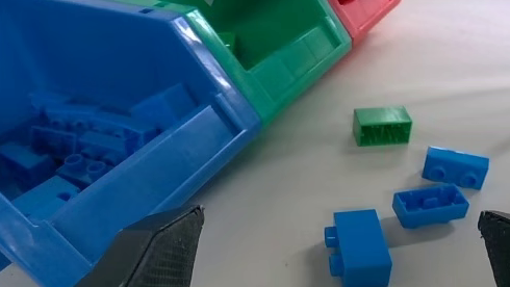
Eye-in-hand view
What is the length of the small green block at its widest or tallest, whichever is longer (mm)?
36
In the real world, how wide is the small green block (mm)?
23
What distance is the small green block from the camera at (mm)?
252
